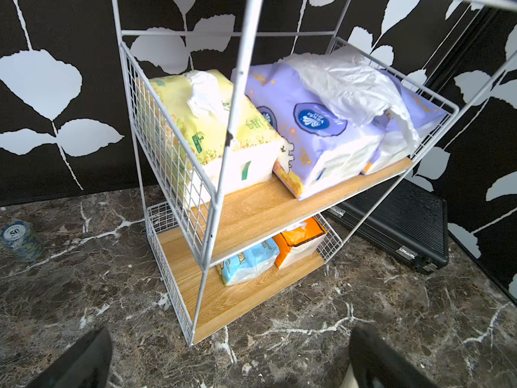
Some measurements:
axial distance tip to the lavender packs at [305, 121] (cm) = 14.1
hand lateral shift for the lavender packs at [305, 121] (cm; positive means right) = 5.8
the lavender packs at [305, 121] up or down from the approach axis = up
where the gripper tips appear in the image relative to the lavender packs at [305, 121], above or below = below
